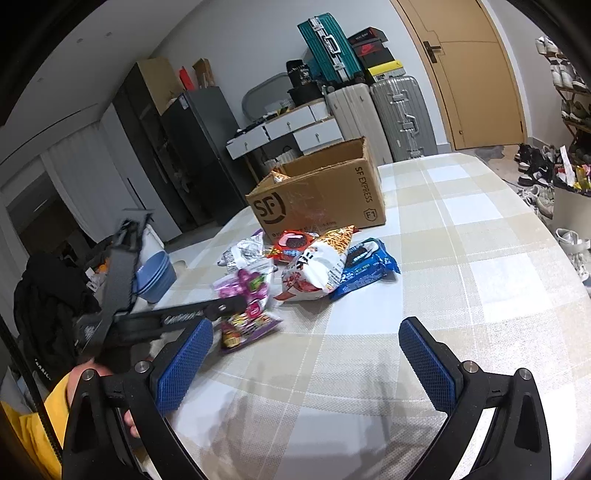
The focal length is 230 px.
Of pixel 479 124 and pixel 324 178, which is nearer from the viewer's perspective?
pixel 324 178

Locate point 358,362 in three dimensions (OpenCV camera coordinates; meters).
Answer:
(0.047, 0.095, 0.185)

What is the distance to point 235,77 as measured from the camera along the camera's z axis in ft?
5.907

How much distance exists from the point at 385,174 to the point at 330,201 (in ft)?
0.821

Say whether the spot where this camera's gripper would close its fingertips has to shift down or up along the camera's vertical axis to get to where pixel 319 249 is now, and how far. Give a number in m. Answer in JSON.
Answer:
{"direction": "up", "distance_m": 0.044}

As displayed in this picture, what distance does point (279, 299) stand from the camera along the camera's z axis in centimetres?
28.2

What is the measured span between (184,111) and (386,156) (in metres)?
1.957

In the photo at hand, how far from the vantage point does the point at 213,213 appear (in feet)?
8.274

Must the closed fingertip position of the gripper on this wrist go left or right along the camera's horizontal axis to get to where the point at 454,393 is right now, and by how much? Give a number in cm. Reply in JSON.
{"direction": "right", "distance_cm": 5.0}

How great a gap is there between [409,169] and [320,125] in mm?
1359

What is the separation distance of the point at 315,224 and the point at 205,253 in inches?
13.90

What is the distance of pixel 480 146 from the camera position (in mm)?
1572

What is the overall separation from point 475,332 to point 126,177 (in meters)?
4.030

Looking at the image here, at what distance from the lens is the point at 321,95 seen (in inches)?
57.68

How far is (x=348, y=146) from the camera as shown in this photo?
416 millimetres

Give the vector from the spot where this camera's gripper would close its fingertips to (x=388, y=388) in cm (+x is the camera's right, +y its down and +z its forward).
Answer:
(6.6, 7.1, 2.4)

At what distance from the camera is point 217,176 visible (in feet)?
6.999

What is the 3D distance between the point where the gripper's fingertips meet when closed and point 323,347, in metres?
0.101

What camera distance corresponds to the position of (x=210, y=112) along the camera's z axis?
183.2 cm

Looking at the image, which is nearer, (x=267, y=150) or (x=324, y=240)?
(x=324, y=240)

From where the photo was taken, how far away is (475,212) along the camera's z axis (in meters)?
0.262

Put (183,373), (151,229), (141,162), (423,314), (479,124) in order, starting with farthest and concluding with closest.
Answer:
(141,162) > (479,124) > (151,229) > (423,314) > (183,373)

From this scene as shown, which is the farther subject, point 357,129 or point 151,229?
point 357,129

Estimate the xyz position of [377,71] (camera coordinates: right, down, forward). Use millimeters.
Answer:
(534, -1388, 1218)

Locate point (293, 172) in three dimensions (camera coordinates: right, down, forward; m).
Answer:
(-0.030, -0.191, 0.492)

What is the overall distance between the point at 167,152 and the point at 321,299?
9.452 feet

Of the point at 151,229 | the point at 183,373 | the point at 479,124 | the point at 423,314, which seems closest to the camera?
the point at 183,373
